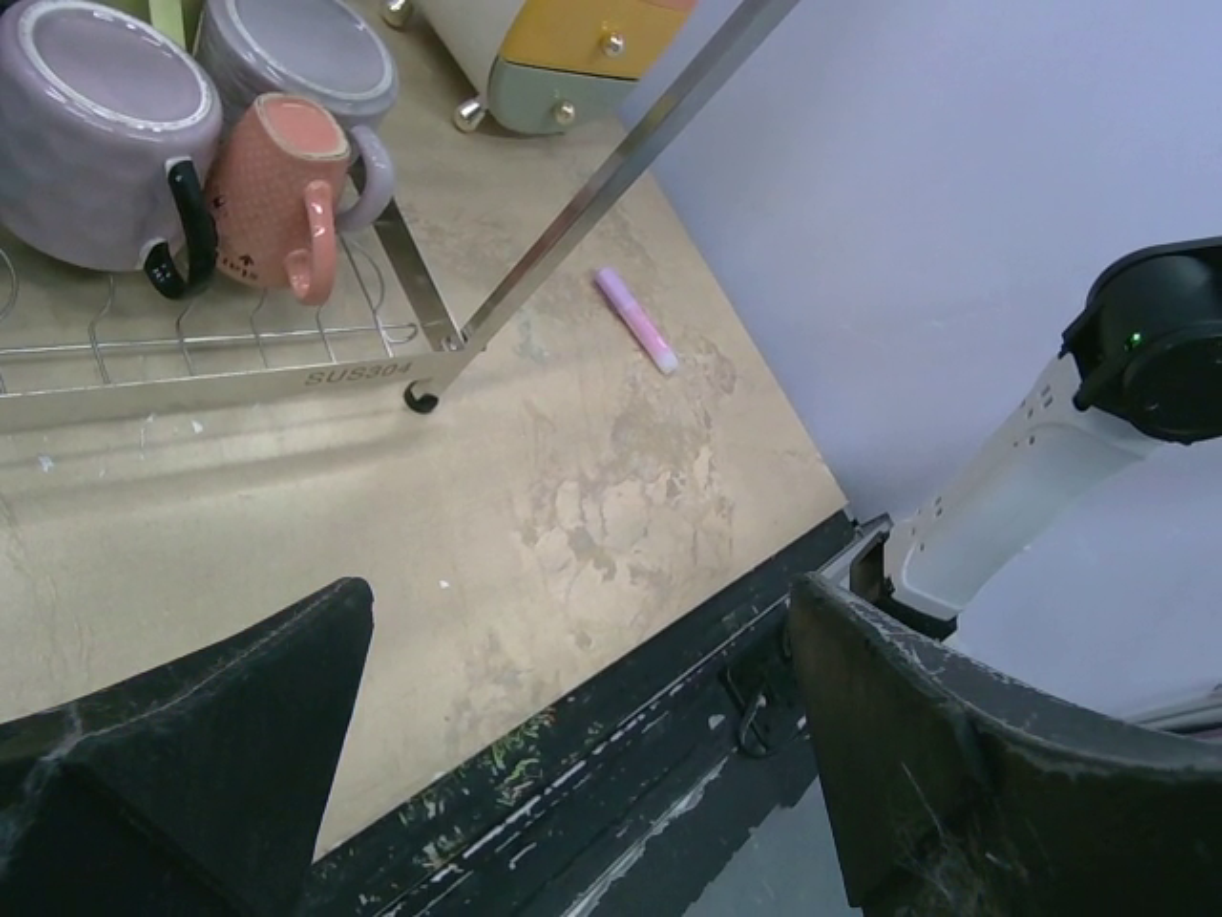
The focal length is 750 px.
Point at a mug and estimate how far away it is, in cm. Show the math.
Pixel: (277, 176)
Edge pixels: (250, 283), (322, 108)
Size in pixels = √((322 - 250)² + (283 - 108)²) = 189 px
Real size ≈ 10.1 cm
Depth = focal length × real size / size in pixels = 750 × 10.1 / 189 = 40.1 cm
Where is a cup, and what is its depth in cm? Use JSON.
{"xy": [308, 48], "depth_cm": 40.4}
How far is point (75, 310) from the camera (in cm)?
39.1
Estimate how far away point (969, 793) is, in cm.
7.5
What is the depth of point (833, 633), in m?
0.120
